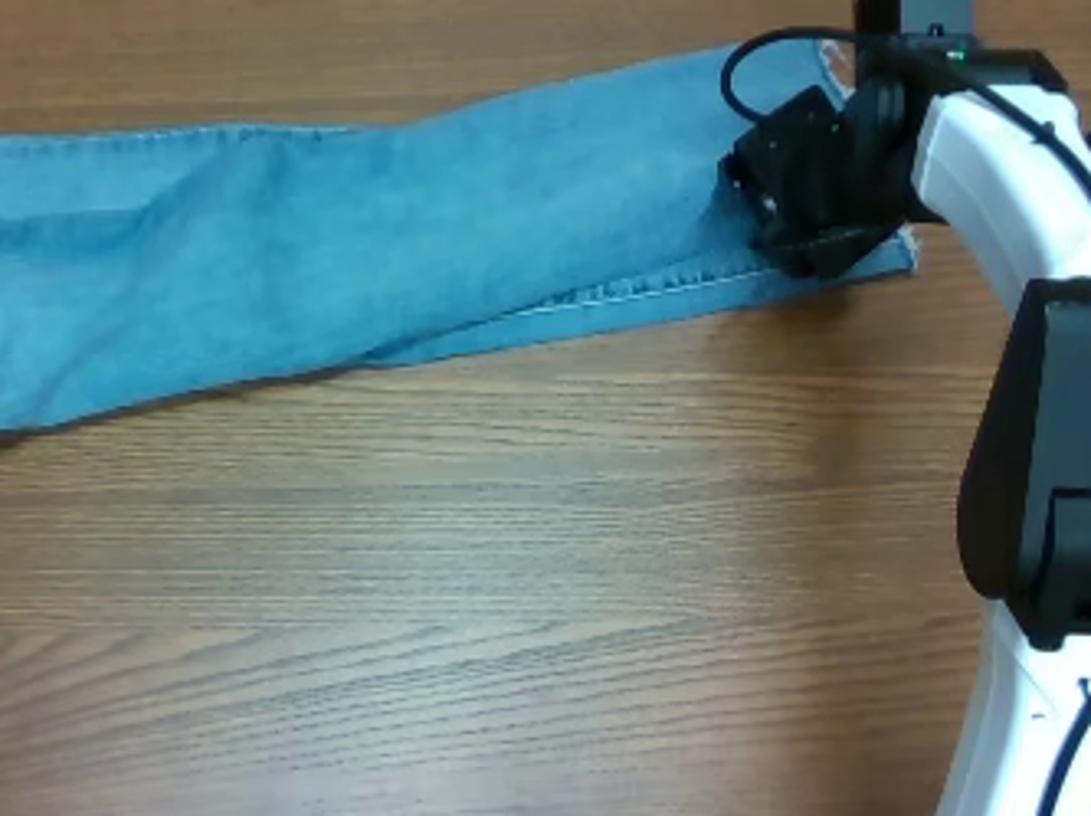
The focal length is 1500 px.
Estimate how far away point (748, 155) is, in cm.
88.4
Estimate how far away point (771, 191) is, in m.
0.887
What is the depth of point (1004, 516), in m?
0.569
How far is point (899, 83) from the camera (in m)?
0.732
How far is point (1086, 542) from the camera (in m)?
0.553
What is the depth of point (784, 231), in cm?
89.7
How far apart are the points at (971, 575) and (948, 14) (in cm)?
33.4
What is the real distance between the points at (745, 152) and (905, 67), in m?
0.160
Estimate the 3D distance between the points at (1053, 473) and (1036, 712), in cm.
11.0
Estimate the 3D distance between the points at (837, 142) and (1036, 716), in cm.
37.2
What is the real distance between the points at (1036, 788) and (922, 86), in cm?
32.2
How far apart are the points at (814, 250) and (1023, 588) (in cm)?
36.7
